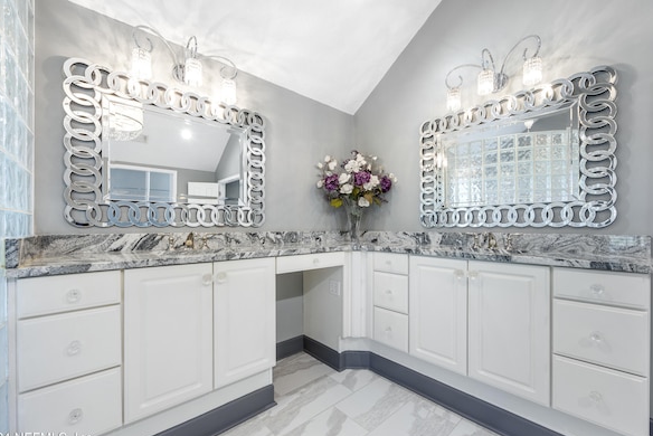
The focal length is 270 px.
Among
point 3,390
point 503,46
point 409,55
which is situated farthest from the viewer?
point 409,55

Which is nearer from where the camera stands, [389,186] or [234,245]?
[234,245]

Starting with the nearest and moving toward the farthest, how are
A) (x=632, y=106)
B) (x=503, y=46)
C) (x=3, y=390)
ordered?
1. (x=3, y=390)
2. (x=632, y=106)
3. (x=503, y=46)

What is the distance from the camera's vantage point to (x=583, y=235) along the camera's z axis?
1482 millimetres

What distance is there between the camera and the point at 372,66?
239 centimetres

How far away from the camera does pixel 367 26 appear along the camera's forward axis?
2.07 meters

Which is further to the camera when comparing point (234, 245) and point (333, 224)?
point (333, 224)

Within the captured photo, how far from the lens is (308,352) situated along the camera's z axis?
91.8 inches

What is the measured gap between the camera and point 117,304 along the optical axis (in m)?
1.12

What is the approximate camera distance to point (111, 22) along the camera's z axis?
4.95 feet

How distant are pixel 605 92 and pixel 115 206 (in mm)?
2758

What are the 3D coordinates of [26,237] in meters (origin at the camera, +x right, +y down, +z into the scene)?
(-1.29, 0.09, 1.15)

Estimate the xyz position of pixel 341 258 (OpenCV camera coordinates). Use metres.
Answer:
(0.11, 0.31, 2.00)

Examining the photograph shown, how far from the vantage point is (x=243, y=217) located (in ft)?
6.50

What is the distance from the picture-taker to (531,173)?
1.68 metres

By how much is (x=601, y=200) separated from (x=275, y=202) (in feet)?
6.74

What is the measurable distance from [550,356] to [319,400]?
1.29m

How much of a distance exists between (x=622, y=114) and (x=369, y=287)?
175 cm

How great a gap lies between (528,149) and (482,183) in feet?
1.07

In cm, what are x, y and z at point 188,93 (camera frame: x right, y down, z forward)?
(-90, -80, 174)

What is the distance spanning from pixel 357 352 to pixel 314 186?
144cm

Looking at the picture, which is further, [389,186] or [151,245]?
[389,186]

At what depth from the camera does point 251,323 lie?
152cm
